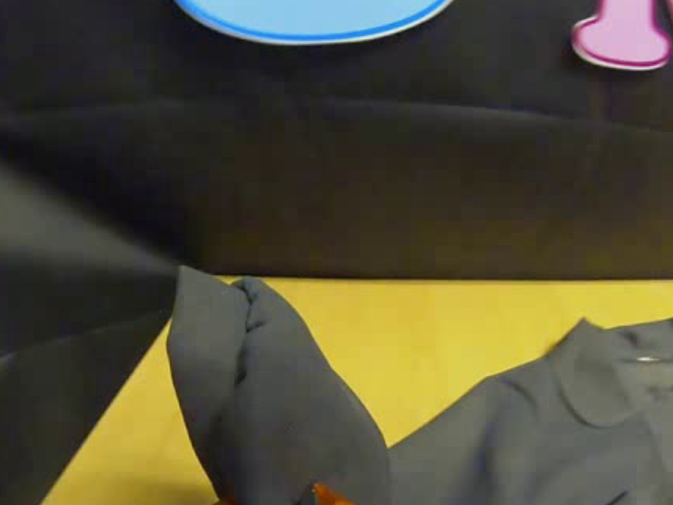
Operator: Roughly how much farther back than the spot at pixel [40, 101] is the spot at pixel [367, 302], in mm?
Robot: 135 millimeters
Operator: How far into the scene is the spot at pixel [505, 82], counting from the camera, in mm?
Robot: 460 millimeters
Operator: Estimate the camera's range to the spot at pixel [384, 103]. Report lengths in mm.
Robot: 483 millimeters
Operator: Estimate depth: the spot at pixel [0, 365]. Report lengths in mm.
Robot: 546 millimeters
